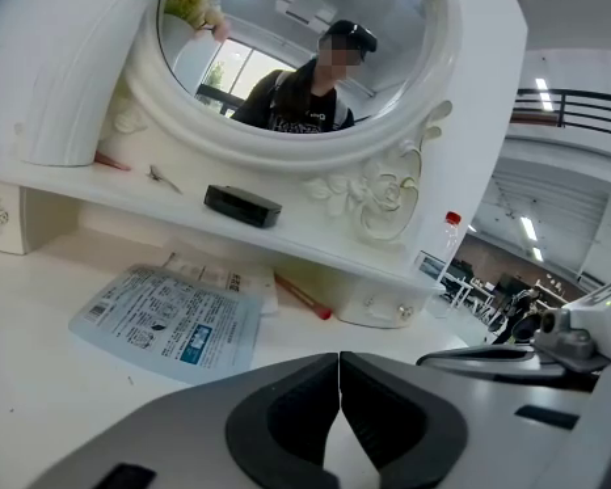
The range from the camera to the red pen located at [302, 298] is 26.7 cm.
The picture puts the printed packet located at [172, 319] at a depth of 15.2 cm.
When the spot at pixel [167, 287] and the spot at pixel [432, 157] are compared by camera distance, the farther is the spot at pixel [432, 157].
